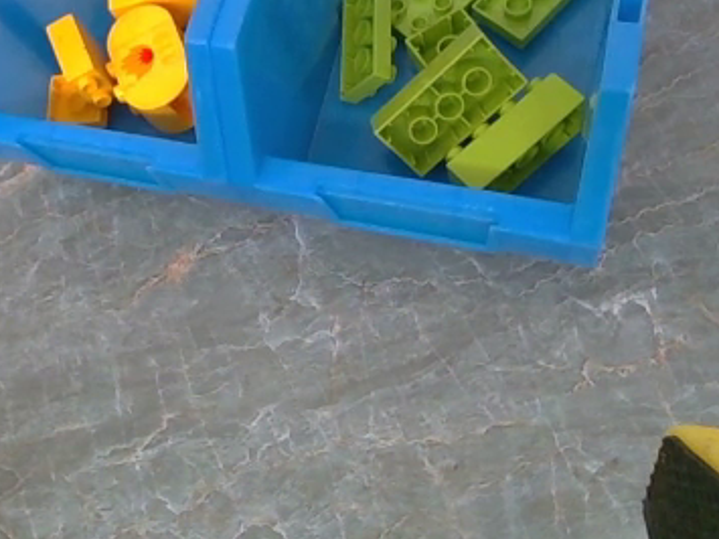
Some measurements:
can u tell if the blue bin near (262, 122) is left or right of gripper Left
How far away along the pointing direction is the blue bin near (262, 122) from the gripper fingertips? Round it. Approx. 10 in
